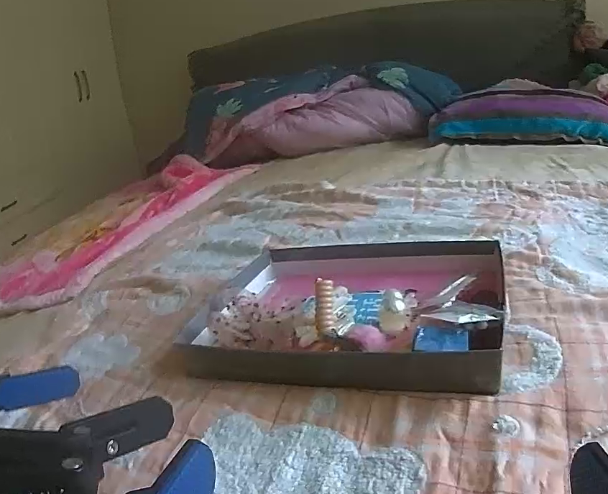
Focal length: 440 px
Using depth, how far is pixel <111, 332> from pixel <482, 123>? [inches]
approx 44.6 in
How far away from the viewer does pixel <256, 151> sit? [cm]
156.9 cm.
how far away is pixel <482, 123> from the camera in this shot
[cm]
Roughly 121.3 cm from the viewpoint.
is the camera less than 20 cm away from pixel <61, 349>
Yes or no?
No.
